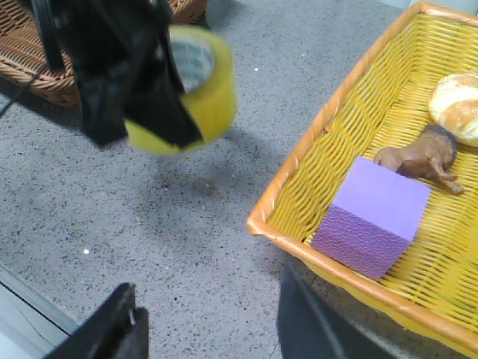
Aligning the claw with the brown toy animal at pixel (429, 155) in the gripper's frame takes 205 mm right and 33 mm down.
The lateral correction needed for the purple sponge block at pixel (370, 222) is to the right.
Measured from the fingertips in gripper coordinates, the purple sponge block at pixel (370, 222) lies 116 mm right, 53 mm down and 178 mm forward.
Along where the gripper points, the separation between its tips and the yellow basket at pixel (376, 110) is 355 mm.
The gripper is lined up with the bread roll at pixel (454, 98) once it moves 245 mm right and 13 mm up.
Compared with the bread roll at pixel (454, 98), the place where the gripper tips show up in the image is lower.
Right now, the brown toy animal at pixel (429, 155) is 351 mm from the gripper tips.
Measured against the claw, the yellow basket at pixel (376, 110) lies right.
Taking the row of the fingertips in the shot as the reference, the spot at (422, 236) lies above it.
